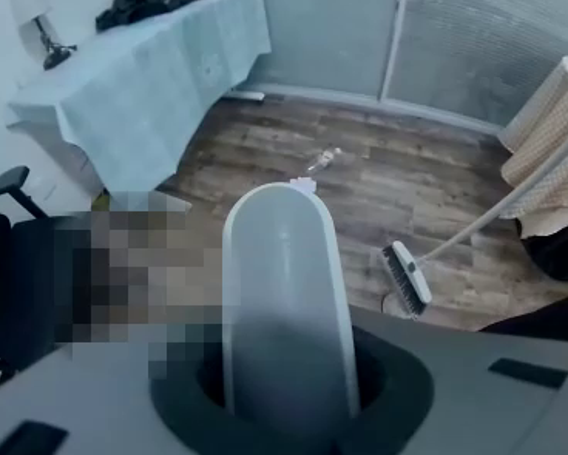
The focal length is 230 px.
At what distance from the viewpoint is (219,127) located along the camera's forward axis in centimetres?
139.6

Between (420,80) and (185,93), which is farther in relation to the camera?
(420,80)

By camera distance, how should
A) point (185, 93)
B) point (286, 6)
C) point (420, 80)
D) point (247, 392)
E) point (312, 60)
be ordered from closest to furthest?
point (247, 392) < point (185, 93) < point (286, 6) < point (420, 80) < point (312, 60)

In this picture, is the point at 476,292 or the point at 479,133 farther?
the point at 479,133

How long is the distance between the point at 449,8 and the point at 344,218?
1.199 meters

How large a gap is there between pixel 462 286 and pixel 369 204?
1.794 ft

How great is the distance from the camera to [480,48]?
78.5cm

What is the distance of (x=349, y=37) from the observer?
1025mm

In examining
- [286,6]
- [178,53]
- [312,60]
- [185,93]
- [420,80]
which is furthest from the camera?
[312,60]

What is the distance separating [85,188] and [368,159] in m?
1.571

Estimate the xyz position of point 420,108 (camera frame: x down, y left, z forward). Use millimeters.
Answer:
(-739, -902, 1258)

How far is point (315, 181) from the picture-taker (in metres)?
1.152

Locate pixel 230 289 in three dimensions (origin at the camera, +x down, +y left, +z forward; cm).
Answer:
(2.4, 2.0, 8.8)

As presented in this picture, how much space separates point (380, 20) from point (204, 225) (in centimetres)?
141.3

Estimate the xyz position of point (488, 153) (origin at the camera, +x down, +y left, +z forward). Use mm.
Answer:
(-408, -1299, 1145)

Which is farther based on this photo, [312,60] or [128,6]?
[312,60]

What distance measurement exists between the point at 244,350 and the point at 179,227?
3.658ft

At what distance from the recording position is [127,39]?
0.521m

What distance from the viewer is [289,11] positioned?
3.196ft

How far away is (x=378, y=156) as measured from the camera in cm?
119.6

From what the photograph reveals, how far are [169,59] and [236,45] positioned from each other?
0.475 metres

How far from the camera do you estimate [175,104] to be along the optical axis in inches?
28.29

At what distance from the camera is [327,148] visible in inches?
48.99
